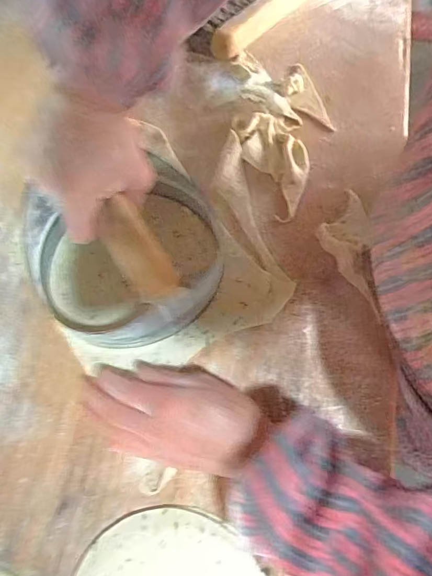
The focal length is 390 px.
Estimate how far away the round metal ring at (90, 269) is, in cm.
36.8
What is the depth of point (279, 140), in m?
0.431
